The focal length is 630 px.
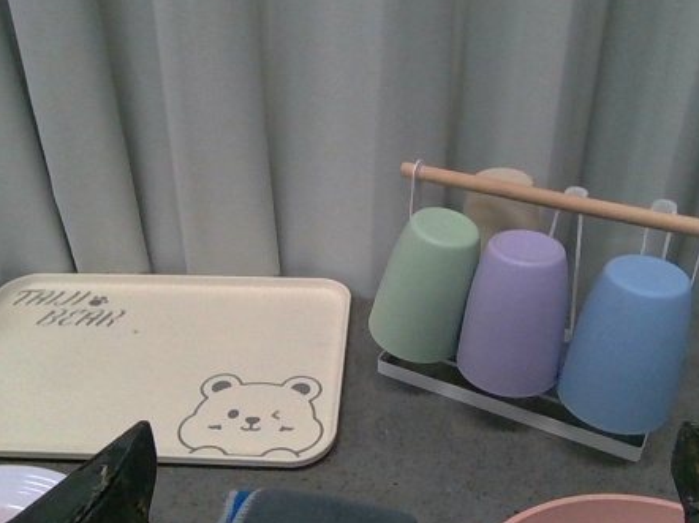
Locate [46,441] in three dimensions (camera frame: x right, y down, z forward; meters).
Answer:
(-0.244, 0.145, 0.497)

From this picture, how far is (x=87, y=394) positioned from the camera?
21.50 inches

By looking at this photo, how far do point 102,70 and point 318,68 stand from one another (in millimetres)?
204

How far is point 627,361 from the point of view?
406 millimetres

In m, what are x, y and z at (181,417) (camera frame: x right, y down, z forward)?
(-0.140, 0.131, 0.518)

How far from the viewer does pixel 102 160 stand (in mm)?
633

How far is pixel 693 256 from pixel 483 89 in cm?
25.5

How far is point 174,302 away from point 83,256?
0.393 feet

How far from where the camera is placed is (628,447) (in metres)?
0.468

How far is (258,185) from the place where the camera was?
646mm

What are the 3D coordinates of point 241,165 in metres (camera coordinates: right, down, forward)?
(-0.107, -0.095, 0.628)

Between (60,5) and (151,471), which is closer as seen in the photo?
(151,471)

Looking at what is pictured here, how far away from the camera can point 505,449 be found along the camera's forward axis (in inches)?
19.17

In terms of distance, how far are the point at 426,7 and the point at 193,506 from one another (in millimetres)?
448

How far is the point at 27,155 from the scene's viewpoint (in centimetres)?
64.0

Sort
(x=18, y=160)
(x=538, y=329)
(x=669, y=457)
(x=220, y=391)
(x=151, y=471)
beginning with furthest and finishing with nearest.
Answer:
1. (x=18, y=160)
2. (x=220, y=391)
3. (x=669, y=457)
4. (x=538, y=329)
5. (x=151, y=471)

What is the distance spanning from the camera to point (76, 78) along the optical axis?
585 mm

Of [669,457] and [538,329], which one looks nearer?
[538,329]

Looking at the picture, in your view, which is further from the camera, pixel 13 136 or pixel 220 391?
pixel 13 136

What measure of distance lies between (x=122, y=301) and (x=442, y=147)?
14.71 inches

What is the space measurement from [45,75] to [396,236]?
36.1 cm

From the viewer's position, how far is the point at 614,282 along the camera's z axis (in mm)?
404

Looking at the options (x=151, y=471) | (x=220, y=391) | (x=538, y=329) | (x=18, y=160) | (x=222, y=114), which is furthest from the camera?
(x=18, y=160)
